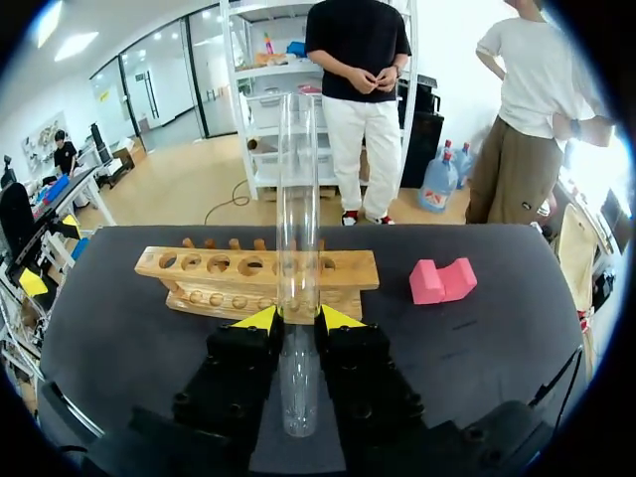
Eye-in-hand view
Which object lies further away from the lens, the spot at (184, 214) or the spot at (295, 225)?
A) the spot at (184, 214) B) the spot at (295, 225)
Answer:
A)
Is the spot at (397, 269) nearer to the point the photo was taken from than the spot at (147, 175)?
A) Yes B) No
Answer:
A)
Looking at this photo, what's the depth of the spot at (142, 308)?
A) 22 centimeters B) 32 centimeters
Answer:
A)
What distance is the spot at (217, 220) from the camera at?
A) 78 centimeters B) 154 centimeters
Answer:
B)
